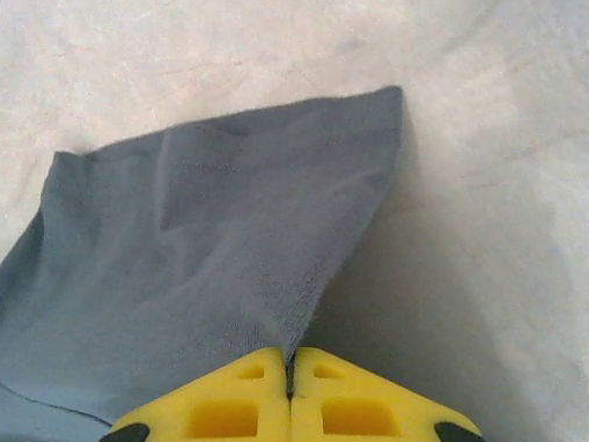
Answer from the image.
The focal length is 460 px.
Question: Is the surface at (43,70) more than 54 cm from where the picture was taken? Yes or no?
Answer: No.

Question: What's the camera depth reading for the surface at (220,82)? Report lengths in centimeters.
Answer: 21.9 cm.

Question: Which is nearer in depth, the surface at (315,161) or the surface at (56,10)?
Answer: The surface at (315,161).

